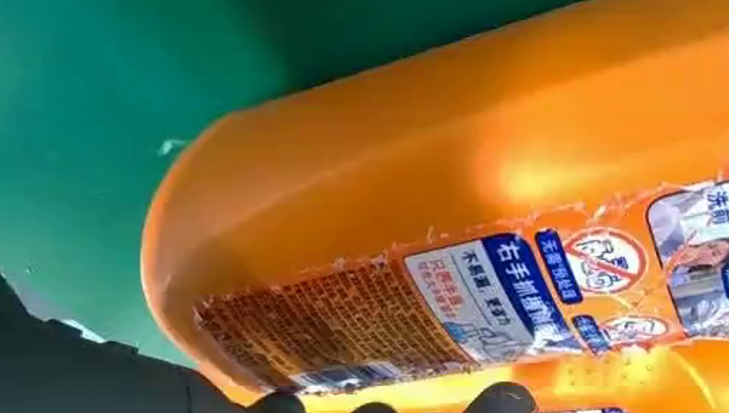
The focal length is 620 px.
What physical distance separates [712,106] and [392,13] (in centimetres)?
7.0

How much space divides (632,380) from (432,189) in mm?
109

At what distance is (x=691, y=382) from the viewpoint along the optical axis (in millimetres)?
175

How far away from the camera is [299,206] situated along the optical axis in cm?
12.9

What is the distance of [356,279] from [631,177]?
0.187 ft

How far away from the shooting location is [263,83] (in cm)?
16.6

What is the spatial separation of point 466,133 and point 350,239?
3.2cm

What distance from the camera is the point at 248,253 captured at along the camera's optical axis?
0.136 m

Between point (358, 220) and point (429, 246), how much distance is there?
1.5 centimetres

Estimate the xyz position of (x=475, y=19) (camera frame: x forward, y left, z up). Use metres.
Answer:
(0.138, -0.024, 0.041)

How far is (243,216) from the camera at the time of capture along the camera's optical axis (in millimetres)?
135

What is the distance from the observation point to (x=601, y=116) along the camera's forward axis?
0.106 meters

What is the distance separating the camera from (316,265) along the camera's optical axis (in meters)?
0.131

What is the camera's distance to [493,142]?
4.46 inches

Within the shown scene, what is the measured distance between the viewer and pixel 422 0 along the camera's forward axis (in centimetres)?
13.7

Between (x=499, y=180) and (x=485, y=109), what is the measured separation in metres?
0.013

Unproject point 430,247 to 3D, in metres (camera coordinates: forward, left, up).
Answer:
(0.122, -0.013, -0.008)

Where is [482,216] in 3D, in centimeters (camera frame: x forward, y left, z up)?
(11.6, -2.2, -0.2)
